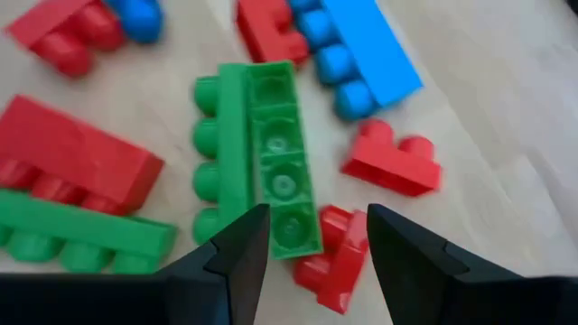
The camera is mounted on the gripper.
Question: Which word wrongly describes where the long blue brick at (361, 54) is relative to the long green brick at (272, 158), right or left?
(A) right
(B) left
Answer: (B) left

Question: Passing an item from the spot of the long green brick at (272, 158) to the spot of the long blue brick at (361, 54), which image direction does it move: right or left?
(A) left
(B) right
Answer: (B) right

